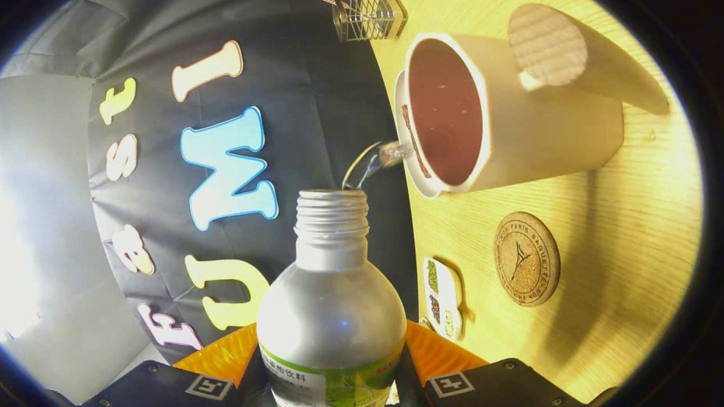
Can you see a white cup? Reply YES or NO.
YES
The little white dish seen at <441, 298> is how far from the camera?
336 mm
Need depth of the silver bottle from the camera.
85 mm
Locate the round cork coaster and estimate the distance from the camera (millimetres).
<525, 257>, 169 mm
